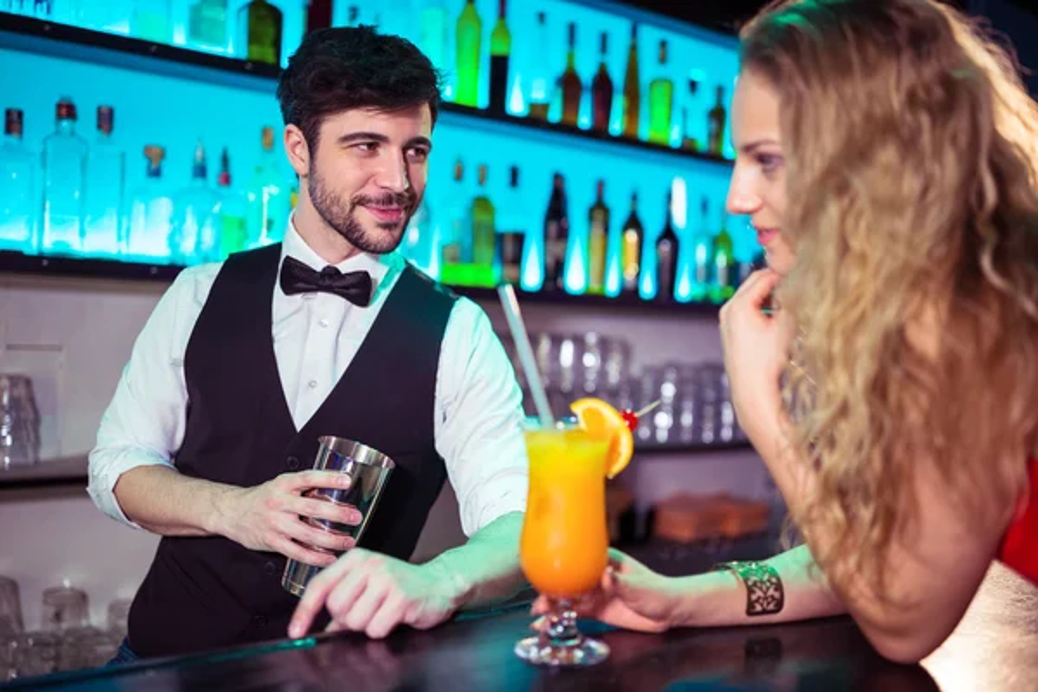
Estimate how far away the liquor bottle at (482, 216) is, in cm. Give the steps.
Endpoints: (481, 164), (484, 267)
Real size ≈ 28.5 cm
Size in pixels = √((484 − 481)² + (267 − 164)²) = 103 px
Focal length ≈ 1040 px
Depth = focal length × real size / size in pixels = 1040 × 28.5 / 103 = 287.8 cm
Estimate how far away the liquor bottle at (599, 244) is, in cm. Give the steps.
Endpoints: (599, 180), (596, 294)
Real size ≈ 34.4 cm
Size in pixels = √((599 − 596)² + (294 − 180)²) = 114 px
Depth = focal length × real size / size in pixels = 1040 × 34.4 / 114 = 313.8 cm
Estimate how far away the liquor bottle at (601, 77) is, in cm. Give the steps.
Endpoints: (602, 32), (602, 134)
Real size ≈ 31.3 cm
Size in pixels = 134 − 32 = 102 px
Depth = focal length × real size / size in pixels = 1040 × 31.3 / 102 = 319.1 cm
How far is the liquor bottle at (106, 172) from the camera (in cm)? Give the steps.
Endpoints: (108, 105), (103, 257)
Real size ≈ 34.1 cm
Size in pixels = √((108 − 103)² + (257 − 105)²) = 152 px
Depth = focal length × real size / size in pixels = 1040 × 34.1 / 152 = 233.3 cm
